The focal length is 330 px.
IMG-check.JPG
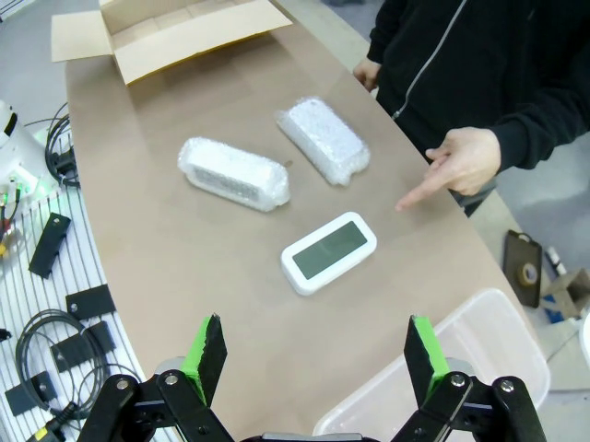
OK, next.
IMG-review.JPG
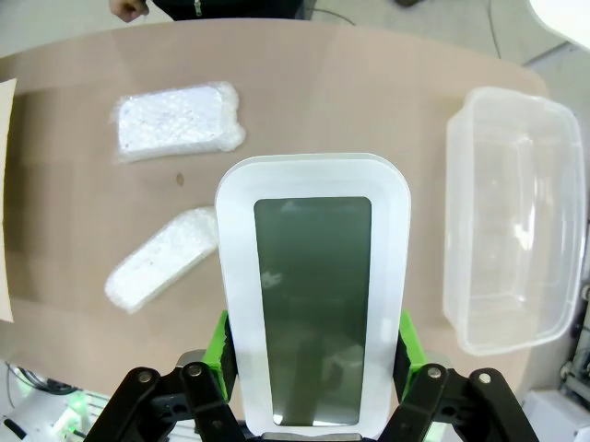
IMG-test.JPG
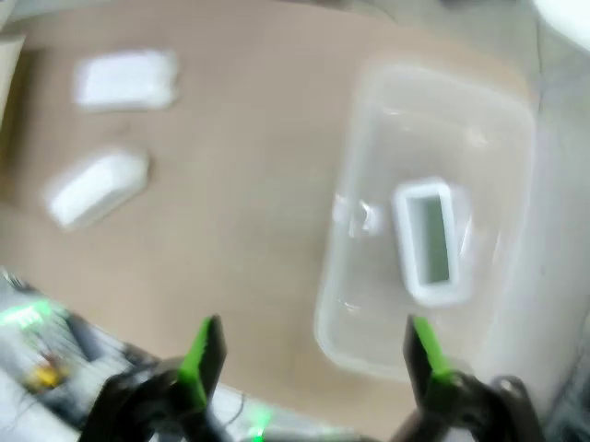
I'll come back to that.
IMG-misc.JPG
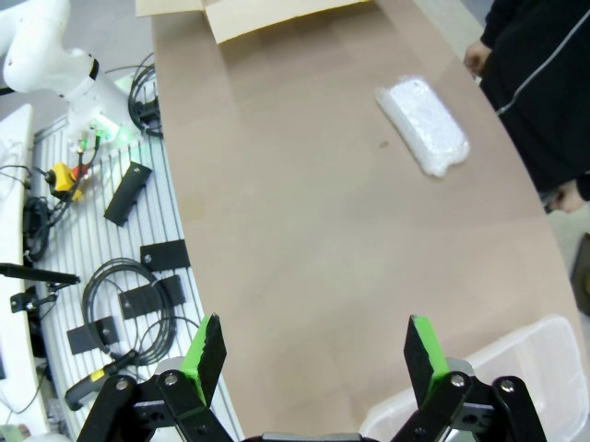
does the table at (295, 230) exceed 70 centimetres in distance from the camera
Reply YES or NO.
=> NO
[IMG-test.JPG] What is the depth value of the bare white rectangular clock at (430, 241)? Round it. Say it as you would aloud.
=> thirty-seven centimetres
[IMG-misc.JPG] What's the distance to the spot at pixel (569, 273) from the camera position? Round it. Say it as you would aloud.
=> one hundred twenty-nine centimetres
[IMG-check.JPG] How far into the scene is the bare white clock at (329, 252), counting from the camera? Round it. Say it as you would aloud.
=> forty-six centimetres
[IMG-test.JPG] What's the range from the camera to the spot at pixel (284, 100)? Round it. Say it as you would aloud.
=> forty-two centimetres
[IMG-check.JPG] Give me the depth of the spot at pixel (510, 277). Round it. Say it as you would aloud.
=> one hundred forty-nine centimetres
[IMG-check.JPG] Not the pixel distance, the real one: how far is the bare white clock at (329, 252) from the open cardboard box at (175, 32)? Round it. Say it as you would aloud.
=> fifty-one centimetres
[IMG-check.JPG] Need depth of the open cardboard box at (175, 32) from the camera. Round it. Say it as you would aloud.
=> fifty-five centimetres
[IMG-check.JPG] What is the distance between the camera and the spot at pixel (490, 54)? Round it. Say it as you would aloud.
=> forty-five centimetres
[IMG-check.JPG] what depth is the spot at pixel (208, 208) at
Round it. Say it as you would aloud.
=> fifty-three centimetres
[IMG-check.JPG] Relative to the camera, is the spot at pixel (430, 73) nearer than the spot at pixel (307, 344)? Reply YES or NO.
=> NO
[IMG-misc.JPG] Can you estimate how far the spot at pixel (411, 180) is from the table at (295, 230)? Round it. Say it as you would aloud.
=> twenty centimetres
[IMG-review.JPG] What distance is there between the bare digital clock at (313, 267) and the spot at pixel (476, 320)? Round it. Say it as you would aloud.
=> forty-five centimetres
